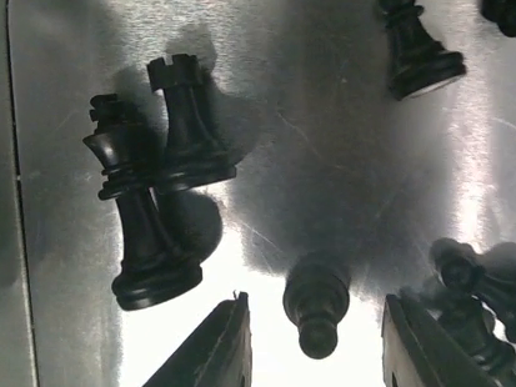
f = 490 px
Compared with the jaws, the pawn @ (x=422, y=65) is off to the right.
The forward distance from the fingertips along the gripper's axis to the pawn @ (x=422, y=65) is 2.2 centimeters.
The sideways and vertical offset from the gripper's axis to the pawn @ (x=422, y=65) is 2.0 centimeters right and 4.5 centimeters up.
